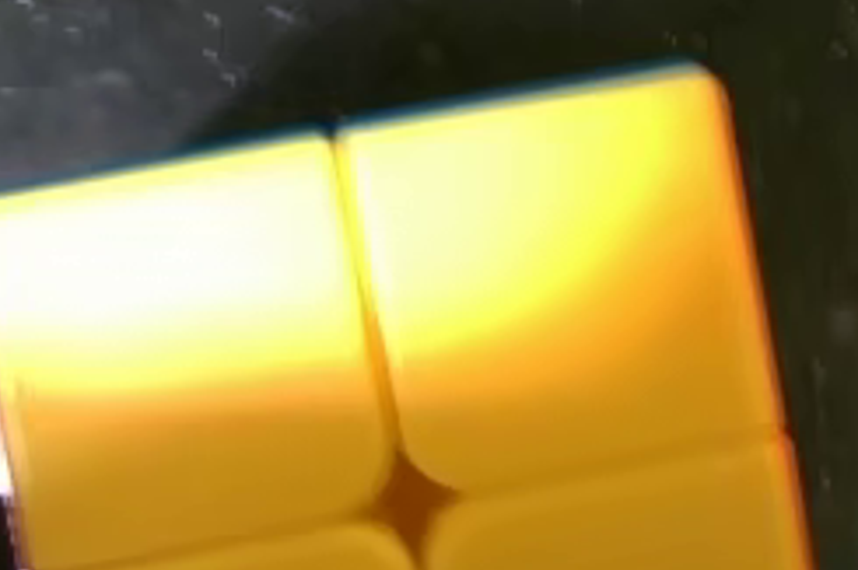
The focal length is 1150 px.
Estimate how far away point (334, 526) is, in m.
0.074
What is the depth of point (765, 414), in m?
0.075
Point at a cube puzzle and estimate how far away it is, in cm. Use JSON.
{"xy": [386, 382], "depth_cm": 7.4}
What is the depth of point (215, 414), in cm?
7.3
